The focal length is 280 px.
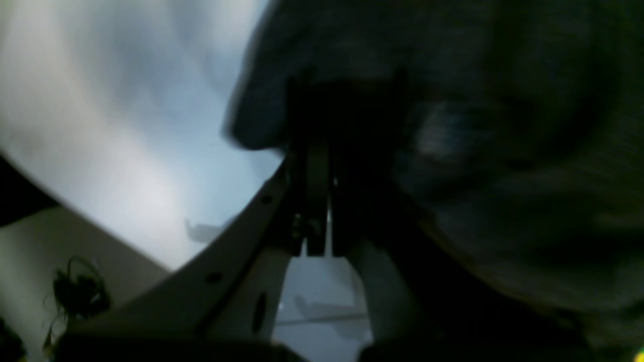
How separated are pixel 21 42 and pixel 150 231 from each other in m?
0.13

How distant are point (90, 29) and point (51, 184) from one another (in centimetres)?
12.0

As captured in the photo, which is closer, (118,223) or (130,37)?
(130,37)

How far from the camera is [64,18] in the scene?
0.464 feet

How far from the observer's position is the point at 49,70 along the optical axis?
0.16m

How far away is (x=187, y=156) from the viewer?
0.478ft

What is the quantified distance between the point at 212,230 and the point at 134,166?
0.06m

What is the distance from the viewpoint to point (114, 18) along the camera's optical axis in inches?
5.20

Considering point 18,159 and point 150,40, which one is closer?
point 150,40

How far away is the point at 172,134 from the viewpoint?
0.471ft

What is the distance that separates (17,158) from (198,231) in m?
0.16

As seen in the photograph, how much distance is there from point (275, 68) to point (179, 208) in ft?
0.34

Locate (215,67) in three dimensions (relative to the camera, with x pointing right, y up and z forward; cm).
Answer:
(-4.8, 5.1, 12.4)

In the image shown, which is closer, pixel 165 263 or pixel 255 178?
pixel 255 178

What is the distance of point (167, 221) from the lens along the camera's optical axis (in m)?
0.17

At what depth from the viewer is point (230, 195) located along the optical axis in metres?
0.14

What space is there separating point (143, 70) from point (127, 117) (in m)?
0.03

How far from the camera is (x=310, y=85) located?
0.360ft

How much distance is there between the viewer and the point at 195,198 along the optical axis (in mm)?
155

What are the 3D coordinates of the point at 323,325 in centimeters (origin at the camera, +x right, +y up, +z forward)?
(0.0, -8.2, 15.7)

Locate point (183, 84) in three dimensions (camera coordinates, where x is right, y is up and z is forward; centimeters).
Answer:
(-6.7, 4.7, 13.2)
